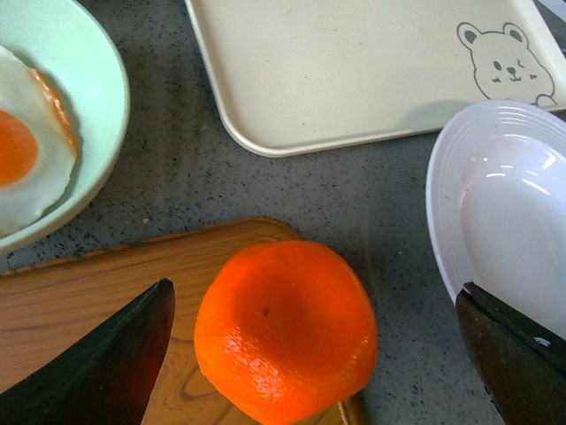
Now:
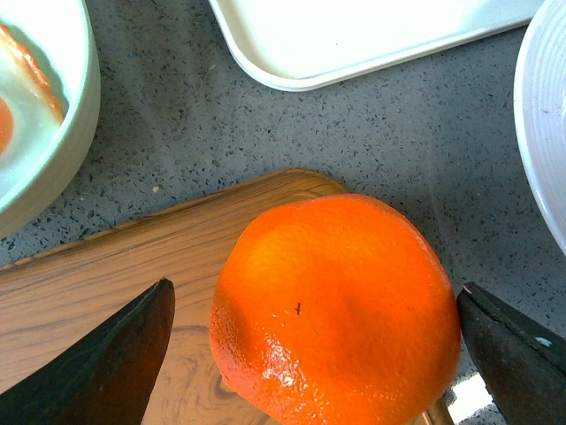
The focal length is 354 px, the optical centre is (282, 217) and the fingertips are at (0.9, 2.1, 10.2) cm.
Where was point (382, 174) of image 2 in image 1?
[329, 229]
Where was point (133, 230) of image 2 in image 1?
[125, 252]
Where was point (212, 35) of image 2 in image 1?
[207, 103]
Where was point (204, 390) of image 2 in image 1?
[171, 393]
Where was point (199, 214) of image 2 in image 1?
[182, 245]
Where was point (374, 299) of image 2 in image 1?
[318, 313]
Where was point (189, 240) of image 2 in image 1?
[173, 265]
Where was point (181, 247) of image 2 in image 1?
[165, 270]
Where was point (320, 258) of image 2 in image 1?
[284, 281]
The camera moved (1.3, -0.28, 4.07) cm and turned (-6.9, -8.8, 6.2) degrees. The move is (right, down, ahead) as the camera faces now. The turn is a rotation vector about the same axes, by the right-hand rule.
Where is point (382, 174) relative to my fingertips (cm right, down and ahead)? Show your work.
Same point in image 1: (329, 229)
Lens distortion: small
Corrected for the turn = (329, 229) rotated by (6.9, 8.8, -6.2) degrees = (385, 178)
Parallax in y = 178 - 174 = 4 px, too small to triangulate
Estimated depth ~ 17.9 cm
Right of the camera = (x - centre x) * depth / focal length = (382 - 282) * 17.9 / 354 = 5.1 cm
Down from the camera = (y - centre y) * depth / focal length = (174 - 217) * 17.9 / 354 = -2.2 cm
From the fingertips = (right, down, depth) - fingertips = (5.1, -2.2, 17.9) - (0.9, 2.1, 10.2) = (4.2, -4.3, 7.7) cm
If I closed now, would that point be between the fingertips? no
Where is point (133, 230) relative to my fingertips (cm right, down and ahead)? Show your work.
Same point in image 1: (125, 252)
Lens distortion: small
Corrected for the turn = (125, 252) rotated by (6.9, 8.8, -6.2) degrees = (189, 221)
Parallax in x = 189 - 133 = 56 px
Pixels from centre = 189 - 282 = -93 px
Depth = (focal length * move right - pixels from centre * move ahead) / parallax = (354 * 1.3 - (-93) * 4.07) / 56 = (460.2 - (-378.51)) / 56 = 838.71 / 56 = 15.0 cm
Right of the camera = (x - centre x) * depth / focal length = (133 - 282) * 15.0 / 354 = -6.3 cm
Down from the camera = (y - centre y) * depth / focal length = (230 - 217) * 15.0 / 354 = 0.6 cm
From the fingertips = (right, down, depth) - fingertips = (-6.3, 0.6, 15.0) - (0.9, 2.1, 10.2) = (-7.2, -1.5, 4.8) cm
If I closed now, would that point be between the fingertips? no
